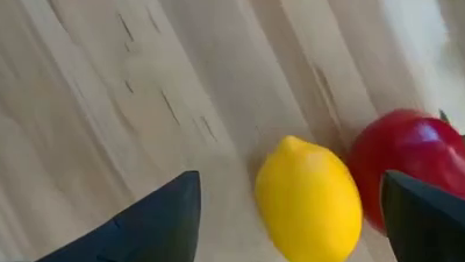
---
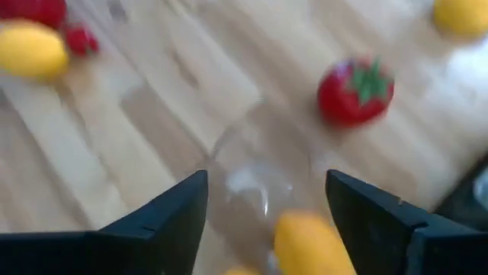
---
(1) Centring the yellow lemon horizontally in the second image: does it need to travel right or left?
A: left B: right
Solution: B
